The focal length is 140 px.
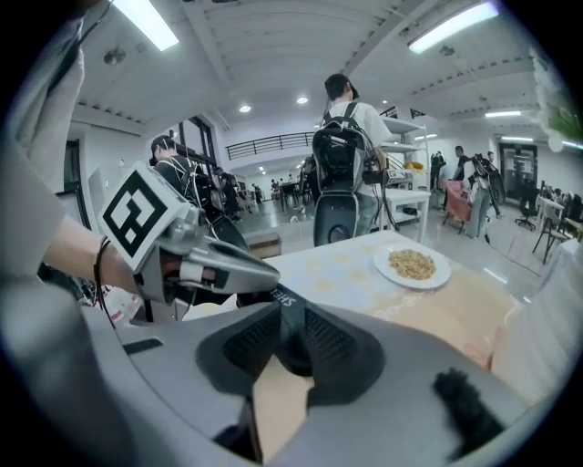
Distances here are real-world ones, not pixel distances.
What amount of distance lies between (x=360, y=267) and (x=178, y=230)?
0.948ft

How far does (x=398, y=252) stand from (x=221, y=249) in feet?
1.093

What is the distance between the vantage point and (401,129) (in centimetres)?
180.4

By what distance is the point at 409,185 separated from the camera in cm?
220.5

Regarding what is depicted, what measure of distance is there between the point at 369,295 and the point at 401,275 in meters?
0.072

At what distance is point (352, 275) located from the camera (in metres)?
0.240

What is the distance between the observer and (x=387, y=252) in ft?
0.884

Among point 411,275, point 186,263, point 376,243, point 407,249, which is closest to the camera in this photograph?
point 186,263

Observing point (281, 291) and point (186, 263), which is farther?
point (281, 291)

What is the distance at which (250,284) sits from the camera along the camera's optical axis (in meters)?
0.134

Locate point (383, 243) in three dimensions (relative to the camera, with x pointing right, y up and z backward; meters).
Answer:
(0.232, -0.024, -0.317)

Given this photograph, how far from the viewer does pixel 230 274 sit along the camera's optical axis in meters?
0.119

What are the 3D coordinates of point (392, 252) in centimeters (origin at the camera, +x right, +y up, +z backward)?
(21.6, -3.8, -26.4)

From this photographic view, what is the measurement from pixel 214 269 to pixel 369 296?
0.210 metres

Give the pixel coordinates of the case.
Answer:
(283, 302)

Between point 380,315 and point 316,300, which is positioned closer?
point 380,315

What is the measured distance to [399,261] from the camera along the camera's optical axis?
226mm

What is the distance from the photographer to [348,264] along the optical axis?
10.80 inches
